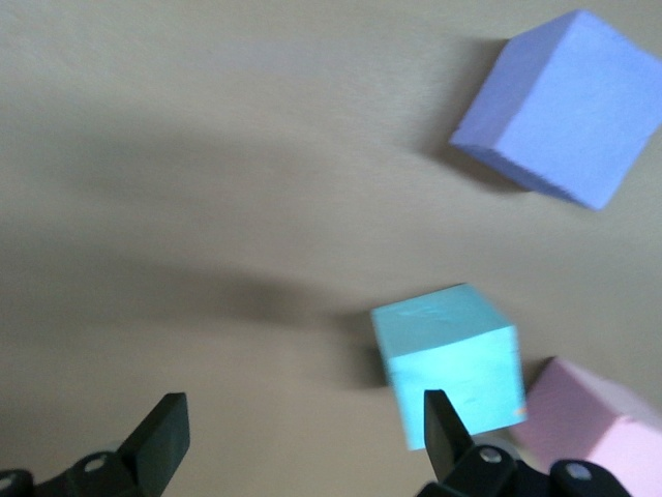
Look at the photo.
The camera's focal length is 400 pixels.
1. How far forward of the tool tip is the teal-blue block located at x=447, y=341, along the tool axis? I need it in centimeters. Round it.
3 centimeters
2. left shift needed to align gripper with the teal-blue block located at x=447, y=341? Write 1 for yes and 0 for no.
0
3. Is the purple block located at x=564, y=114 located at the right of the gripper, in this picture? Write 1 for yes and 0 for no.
1
